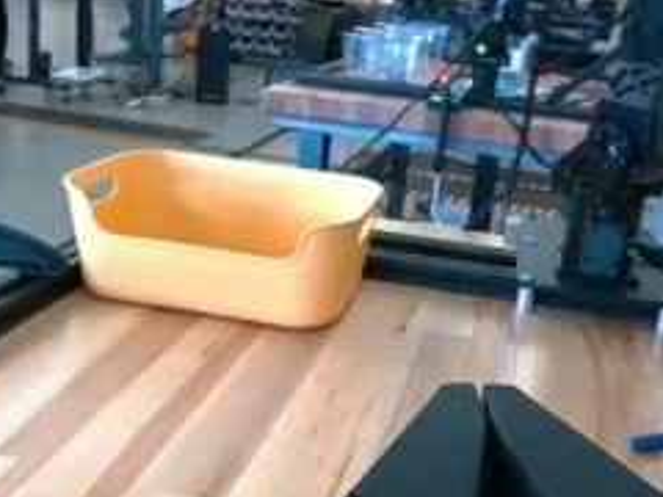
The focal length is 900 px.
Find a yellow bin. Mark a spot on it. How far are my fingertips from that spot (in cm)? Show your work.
Where the fingertips would meet: pixel (494, 432), depth: about 11.0 cm
Yellow bin: pixel (250, 258), depth: about 57.6 cm
Forward = object depth - fingertip depth = 57.6 - 11.0 = 46.6 cm
Right of the fingertips: about -11.4 cm
Down from the fingertips: about -3.0 cm
Straight-line distance = sqrt(forward^2 + right^2 + down^2) = sqrt(46.6^2 + (-11.4)^2 + (-3.0)^2) = 48.1 cm
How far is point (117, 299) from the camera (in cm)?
60.9
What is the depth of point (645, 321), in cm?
67.7
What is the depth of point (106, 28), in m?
4.772
